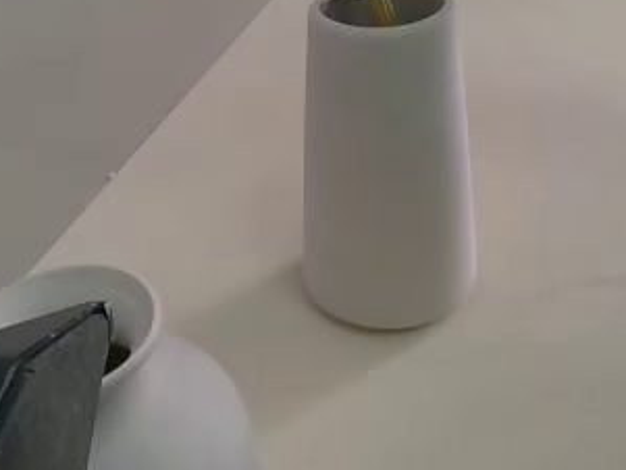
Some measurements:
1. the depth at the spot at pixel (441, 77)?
That's 31.8 cm.
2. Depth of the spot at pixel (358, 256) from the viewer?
34.2 cm or so.
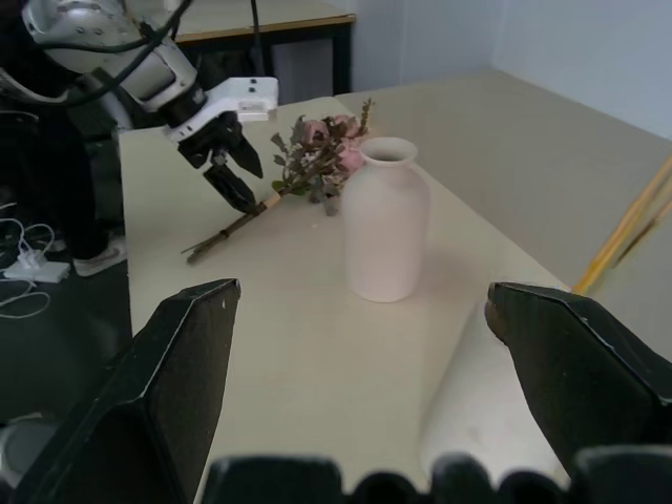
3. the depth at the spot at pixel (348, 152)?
That's 51.0 cm.
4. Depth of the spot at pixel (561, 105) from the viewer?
77.3 cm or so.
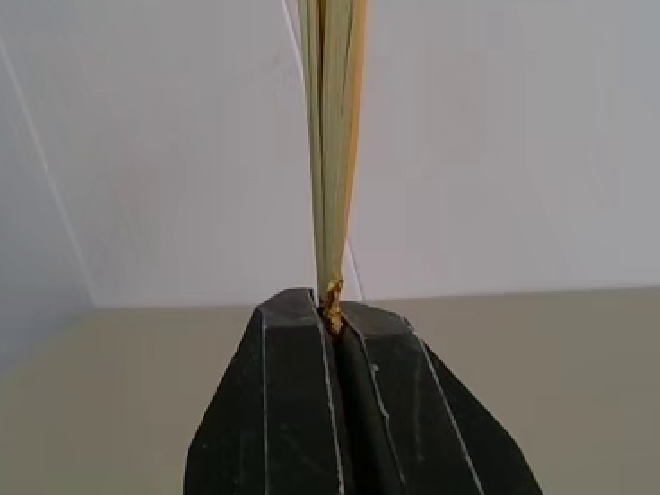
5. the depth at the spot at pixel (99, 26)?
That's 76.5 cm.
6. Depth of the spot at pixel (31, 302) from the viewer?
97.9 cm or so.
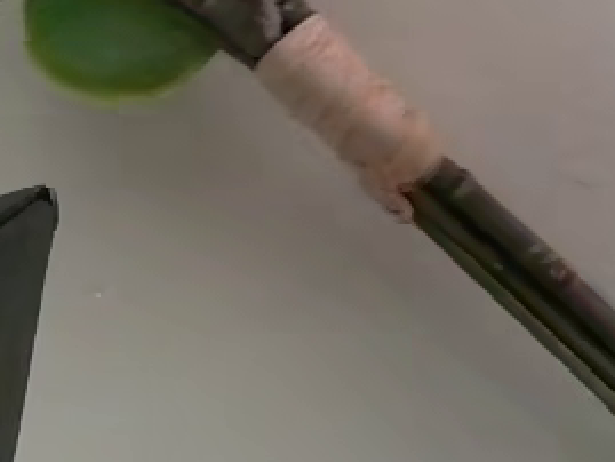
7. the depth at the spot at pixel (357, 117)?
That's 12.8 cm.
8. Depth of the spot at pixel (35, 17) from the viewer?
13.2 cm or so.
